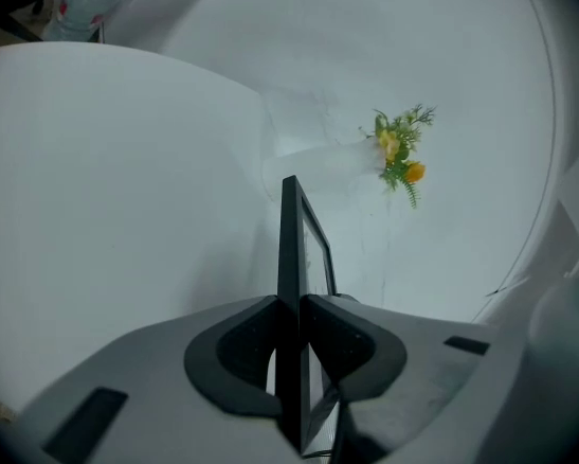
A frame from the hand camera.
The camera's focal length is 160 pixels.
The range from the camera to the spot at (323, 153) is 10.9in.
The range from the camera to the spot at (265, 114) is 14.8in.
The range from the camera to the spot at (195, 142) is 6.4in.
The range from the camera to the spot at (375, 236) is 23.7in.
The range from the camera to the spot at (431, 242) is 22.2in.
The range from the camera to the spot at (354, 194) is 20.2in.
